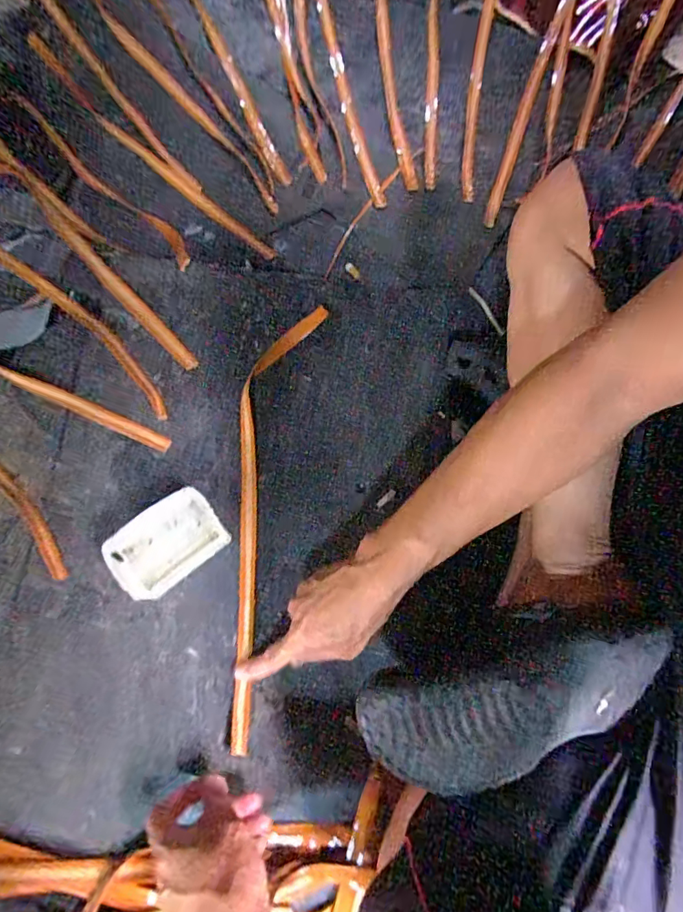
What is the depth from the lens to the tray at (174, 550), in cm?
45.7
